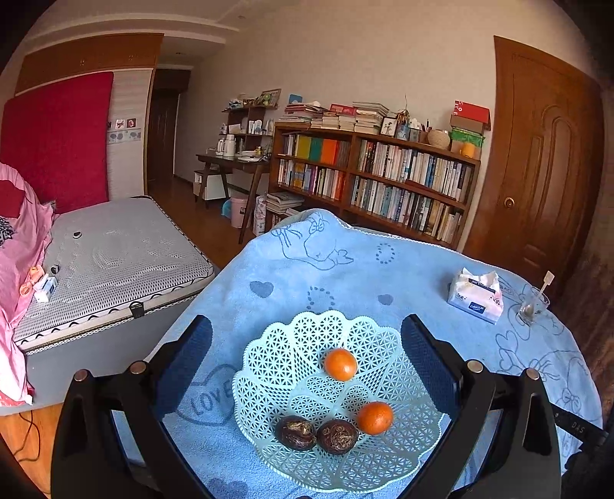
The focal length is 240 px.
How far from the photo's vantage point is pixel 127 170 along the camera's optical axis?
2495mm

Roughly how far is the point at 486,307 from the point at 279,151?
6.554 feet

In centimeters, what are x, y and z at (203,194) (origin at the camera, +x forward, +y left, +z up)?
(287.3, 133.5, 75.9)

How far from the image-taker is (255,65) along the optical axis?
218.8 centimetres

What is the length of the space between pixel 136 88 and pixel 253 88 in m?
1.792

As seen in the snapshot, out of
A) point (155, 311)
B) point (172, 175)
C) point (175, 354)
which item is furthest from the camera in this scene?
point (172, 175)

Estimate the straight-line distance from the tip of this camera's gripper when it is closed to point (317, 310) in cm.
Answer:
23.0

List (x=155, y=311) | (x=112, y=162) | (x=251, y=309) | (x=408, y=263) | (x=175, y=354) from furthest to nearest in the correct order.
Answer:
(x=112, y=162)
(x=155, y=311)
(x=408, y=263)
(x=251, y=309)
(x=175, y=354)

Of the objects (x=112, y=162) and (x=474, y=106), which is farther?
(x=112, y=162)

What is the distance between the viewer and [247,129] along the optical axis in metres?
2.255

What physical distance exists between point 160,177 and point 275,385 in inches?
219.48

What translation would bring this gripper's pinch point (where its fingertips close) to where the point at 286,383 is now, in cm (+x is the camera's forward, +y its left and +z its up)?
(10.6, 2.0, -11.5)

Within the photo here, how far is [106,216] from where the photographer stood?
1364 millimetres

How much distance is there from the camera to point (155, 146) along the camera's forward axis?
13.706 feet

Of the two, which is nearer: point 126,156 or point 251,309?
point 251,309

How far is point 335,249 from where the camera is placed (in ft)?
1.724

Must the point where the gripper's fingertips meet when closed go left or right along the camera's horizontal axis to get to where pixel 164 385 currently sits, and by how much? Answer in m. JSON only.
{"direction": "left", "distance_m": 0.048}

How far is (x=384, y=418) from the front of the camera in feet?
0.587

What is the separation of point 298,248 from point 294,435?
0.325m

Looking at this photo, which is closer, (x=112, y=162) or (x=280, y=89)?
(x=280, y=89)

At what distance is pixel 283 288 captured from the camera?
34.1 cm

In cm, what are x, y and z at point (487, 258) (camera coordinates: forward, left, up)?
(118.4, -117.1, -4.7)

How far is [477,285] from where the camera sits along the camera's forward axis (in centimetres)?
38.7

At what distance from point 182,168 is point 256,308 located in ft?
16.403

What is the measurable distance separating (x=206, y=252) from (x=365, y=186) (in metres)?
1.422

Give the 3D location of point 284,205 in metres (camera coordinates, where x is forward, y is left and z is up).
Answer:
(2.004, 0.173, 0.393)

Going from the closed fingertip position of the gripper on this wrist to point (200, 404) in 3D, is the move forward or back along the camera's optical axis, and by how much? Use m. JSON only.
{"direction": "forward", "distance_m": 0.039}
